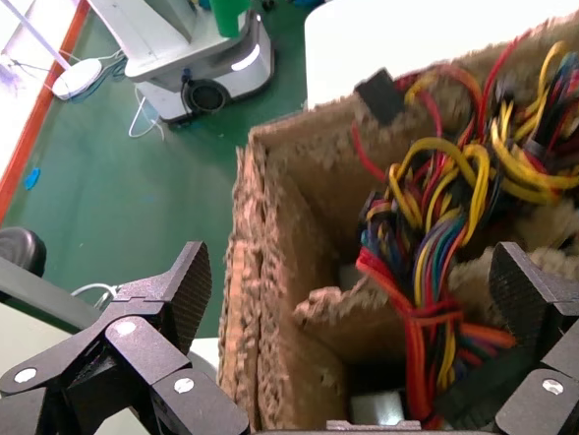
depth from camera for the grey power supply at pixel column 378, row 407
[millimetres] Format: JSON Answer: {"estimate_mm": 244}
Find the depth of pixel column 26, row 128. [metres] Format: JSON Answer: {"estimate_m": 3.053}
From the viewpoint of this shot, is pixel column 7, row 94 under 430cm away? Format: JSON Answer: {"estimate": true}
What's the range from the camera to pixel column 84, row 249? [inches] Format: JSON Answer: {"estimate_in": 83.0}
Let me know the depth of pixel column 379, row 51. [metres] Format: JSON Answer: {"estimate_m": 0.716}
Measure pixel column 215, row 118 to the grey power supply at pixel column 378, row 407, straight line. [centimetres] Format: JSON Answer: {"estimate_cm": 217.3}
